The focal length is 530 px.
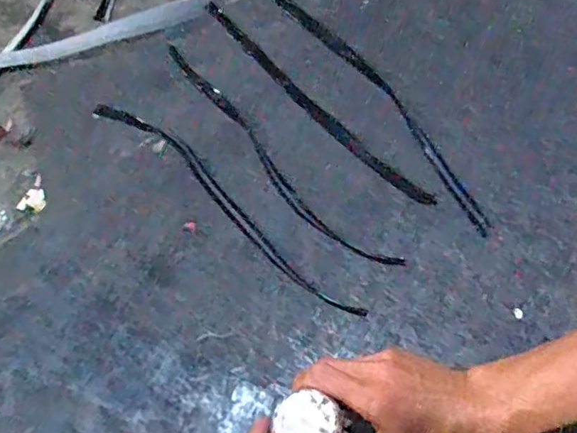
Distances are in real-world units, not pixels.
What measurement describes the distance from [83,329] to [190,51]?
1.376 ft

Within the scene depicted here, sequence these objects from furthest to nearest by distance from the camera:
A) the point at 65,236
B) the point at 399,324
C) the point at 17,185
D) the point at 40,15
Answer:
the point at 40,15 > the point at 17,185 > the point at 65,236 > the point at 399,324

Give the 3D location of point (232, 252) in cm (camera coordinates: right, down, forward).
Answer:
(-6.6, 4.2, 63.0)

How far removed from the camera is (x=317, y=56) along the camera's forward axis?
75.1 cm

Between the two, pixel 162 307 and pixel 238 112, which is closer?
pixel 162 307

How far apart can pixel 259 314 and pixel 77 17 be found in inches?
24.11

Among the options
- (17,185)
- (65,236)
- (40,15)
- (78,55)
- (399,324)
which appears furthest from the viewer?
(40,15)

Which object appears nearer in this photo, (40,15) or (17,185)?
(17,185)

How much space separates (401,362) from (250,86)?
1.519 ft

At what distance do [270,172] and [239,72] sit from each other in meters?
0.177

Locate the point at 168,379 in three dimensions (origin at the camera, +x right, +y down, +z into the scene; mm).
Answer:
(-127, 171, 564)

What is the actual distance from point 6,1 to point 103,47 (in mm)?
285

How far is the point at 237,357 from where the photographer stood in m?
0.575

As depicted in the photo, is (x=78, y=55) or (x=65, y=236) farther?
(x=78, y=55)

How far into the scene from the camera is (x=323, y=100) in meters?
0.719

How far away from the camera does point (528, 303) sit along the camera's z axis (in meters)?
0.583

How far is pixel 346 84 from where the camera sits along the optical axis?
72.4 centimetres

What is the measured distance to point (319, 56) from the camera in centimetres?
74.9

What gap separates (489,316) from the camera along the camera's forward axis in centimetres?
57.9

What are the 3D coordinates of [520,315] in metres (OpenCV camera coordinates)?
(0.252, 0.108, 0.579)

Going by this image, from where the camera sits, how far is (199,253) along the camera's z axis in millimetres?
632

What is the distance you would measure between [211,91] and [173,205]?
0.182 metres

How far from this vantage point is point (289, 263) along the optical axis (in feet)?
2.035
